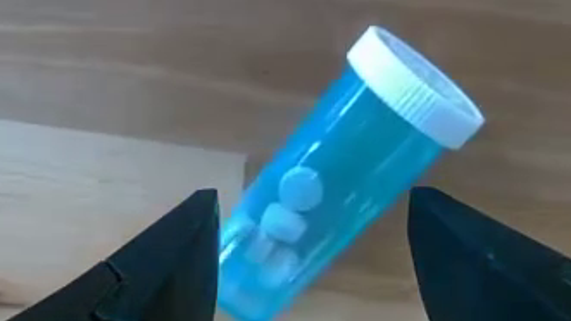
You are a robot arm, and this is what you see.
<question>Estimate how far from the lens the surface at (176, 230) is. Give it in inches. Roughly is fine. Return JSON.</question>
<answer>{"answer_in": 3}</answer>
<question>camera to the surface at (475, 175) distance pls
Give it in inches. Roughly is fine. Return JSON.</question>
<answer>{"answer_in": 5}</answer>
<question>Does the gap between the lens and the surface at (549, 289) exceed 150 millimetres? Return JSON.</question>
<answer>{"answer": false}</answer>
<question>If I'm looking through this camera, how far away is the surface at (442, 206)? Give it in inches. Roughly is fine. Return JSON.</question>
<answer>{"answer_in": 4}</answer>
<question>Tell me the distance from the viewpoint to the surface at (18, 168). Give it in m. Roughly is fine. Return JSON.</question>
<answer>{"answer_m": 0.13}</answer>
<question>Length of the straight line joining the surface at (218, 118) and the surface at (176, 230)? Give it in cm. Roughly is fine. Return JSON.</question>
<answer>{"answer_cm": 4}</answer>
